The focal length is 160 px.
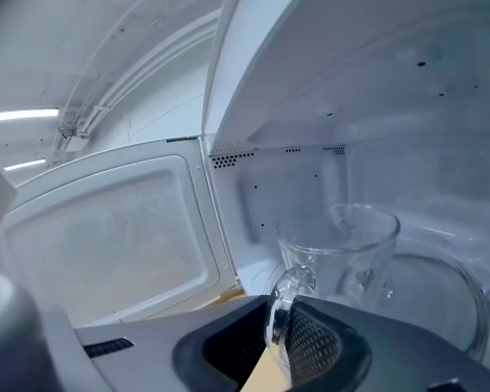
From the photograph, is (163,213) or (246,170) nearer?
(163,213)

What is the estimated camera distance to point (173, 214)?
20.2 centimetres

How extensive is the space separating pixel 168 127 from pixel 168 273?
261.9cm

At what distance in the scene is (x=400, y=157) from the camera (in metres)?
0.179

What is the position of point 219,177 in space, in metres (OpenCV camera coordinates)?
(-0.035, -0.026, 0.218)

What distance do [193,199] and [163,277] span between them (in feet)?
0.377

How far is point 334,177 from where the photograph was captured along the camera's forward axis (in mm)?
276

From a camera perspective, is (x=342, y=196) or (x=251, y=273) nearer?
(x=251, y=273)

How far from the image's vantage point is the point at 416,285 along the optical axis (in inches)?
3.80

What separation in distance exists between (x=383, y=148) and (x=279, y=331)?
0.995ft

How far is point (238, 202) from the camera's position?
23.6 centimetres

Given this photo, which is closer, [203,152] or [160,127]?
[203,152]

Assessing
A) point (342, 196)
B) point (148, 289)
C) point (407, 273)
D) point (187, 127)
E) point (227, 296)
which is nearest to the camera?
point (407, 273)

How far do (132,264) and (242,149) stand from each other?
8.15 inches

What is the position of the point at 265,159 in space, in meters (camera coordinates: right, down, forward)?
(0.029, -0.056, 0.235)

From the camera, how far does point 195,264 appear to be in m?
0.217

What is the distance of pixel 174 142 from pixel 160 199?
2.87 inches

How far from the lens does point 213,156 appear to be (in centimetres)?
21.0

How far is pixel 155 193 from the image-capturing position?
0.191m

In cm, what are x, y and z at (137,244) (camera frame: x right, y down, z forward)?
(-13.8, 5.7, 18.1)

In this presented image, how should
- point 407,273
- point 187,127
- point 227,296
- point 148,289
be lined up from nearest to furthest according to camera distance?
point 407,273, point 148,289, point 227,296, point 187,127

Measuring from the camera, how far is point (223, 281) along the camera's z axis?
236mm

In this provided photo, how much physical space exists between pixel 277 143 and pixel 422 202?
25.2 centimetres
